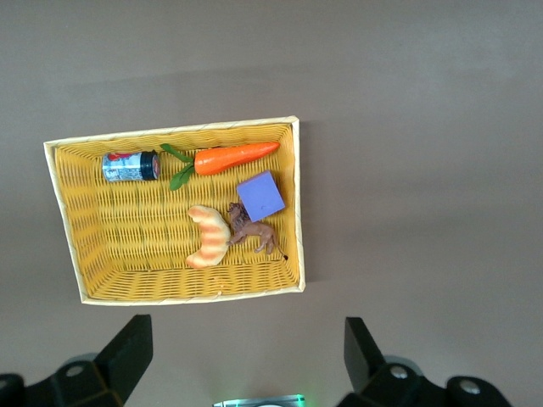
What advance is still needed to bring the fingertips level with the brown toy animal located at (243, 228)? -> About 15.6 in.
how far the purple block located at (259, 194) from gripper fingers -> My estimate: 14.5 in.
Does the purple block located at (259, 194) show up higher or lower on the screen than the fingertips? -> The purple block located at (259, 194) is higher in the photo.
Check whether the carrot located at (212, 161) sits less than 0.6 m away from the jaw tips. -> Yes.
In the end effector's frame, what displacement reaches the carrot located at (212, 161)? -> In the end effector's own frame, reaching the carrot located at (212, 161) takes a move of 3.3 in to the left, 3.4 in up and 14.8 in forward.
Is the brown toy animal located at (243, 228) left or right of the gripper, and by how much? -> About 1.4 in to the left.
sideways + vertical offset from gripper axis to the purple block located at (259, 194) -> Move 0.3 in to the left and 1.3 in up.
